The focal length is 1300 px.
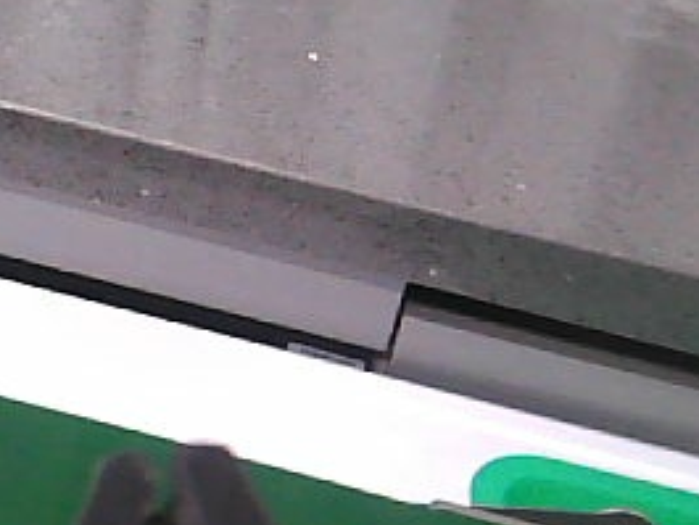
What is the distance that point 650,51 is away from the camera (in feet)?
2.896

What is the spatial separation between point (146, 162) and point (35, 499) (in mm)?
226

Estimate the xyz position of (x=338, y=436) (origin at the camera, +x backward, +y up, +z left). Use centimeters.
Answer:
(-58.6, -7.7, 0.5)

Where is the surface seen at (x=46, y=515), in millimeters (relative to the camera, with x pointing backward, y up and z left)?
(-397, -78, 93)

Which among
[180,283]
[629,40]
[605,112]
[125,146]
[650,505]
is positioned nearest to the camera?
[650,505]

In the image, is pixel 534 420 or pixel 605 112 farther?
pixel 605 112

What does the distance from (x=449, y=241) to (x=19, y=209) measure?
0.674 ft

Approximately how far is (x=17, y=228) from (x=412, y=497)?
8.98 inches

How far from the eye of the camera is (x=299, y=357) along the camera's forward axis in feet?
2.073

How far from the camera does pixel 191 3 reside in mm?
766

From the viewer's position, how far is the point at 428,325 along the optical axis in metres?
0.636

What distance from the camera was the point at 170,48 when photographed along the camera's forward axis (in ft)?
2.288

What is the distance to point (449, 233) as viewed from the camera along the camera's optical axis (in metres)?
0.598

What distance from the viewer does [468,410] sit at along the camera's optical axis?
2.071 feet

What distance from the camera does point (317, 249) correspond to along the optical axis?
607mm

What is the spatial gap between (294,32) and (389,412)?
26.0 cm

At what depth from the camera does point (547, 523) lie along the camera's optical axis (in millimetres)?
466

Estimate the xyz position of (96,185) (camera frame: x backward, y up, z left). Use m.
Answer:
(-0.600, 0.036, 0.118)

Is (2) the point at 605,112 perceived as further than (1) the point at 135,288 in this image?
Yes

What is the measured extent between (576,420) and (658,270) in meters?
0.094

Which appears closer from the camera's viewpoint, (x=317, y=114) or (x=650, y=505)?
(x=650, y=505)

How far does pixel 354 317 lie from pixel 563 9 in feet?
1.253

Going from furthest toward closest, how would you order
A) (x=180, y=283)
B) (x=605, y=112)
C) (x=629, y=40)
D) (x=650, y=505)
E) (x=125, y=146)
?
(x=629, y=40) → (x=605, y=112) → (x=180, y=283) → (x=125, y=146) → (x=650, y=505)
